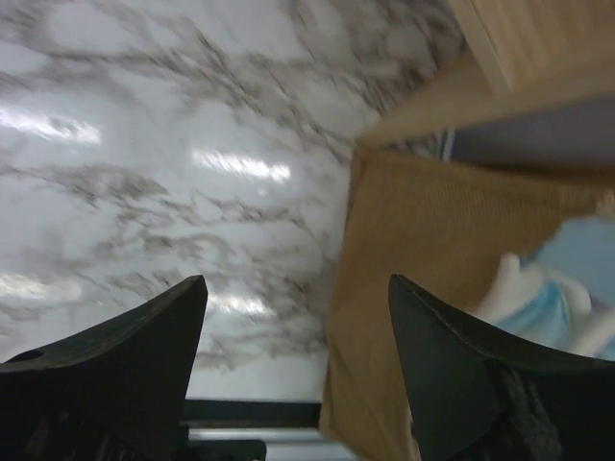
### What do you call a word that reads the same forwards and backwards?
A palindrome

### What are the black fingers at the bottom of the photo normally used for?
They are used to grasp and hold objects.

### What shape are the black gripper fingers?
They are long and taper towards their rounded tips.

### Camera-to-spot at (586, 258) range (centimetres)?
The depth is 19.8 cm.

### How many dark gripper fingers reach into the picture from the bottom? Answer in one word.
Two

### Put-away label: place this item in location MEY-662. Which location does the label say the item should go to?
Location MEY-662

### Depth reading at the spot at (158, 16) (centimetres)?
34.5 cm, roughly.

